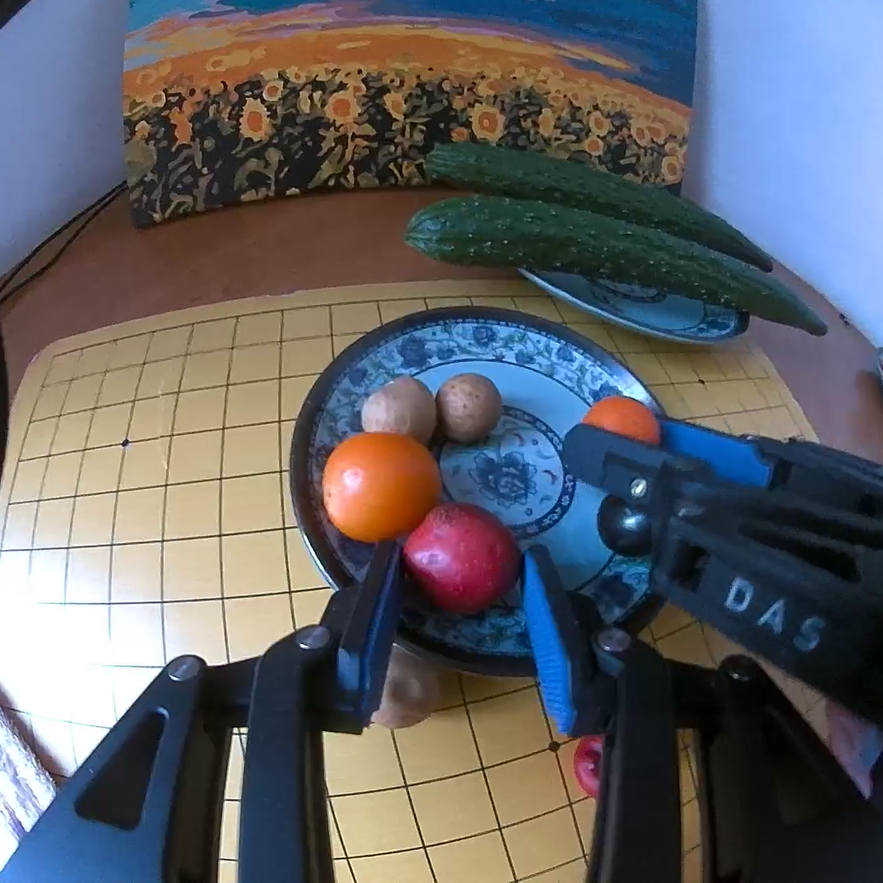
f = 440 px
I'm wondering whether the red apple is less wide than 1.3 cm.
No.
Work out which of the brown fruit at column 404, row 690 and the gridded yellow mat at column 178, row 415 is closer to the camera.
The brown fruit.
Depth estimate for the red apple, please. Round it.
11 cm.
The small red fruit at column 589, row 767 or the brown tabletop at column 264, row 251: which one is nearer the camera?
The small red fruit.
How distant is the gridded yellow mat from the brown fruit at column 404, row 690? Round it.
14 cm.
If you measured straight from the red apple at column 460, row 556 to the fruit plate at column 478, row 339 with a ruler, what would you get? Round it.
11 cm.
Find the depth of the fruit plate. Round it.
19 cm.
